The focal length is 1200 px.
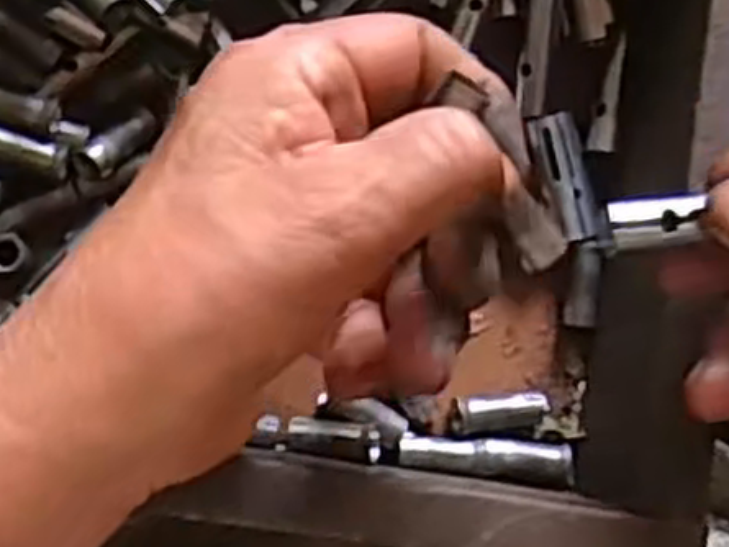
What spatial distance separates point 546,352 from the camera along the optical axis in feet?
1.156

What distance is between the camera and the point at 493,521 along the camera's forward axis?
29.1cm

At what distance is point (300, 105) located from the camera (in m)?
0.239

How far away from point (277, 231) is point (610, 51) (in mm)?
170

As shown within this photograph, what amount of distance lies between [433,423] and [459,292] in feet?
0.330

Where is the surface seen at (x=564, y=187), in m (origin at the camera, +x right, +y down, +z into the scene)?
(0.057, -0.025, 0.346)

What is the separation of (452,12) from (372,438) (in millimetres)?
122

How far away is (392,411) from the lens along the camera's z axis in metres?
0.337

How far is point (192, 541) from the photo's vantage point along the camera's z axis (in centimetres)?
33.7

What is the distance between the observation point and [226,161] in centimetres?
22.7

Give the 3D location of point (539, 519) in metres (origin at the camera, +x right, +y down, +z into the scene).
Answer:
(0.042, 0.059, 0.292)

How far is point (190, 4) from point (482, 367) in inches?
5.18

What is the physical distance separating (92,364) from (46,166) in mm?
120

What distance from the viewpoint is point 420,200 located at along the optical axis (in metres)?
0.219

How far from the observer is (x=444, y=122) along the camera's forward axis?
0.224 meters

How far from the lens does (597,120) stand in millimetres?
350

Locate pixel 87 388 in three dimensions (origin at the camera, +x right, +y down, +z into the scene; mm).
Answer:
(-50, 21, 214)

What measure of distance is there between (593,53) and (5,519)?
0.703 feet
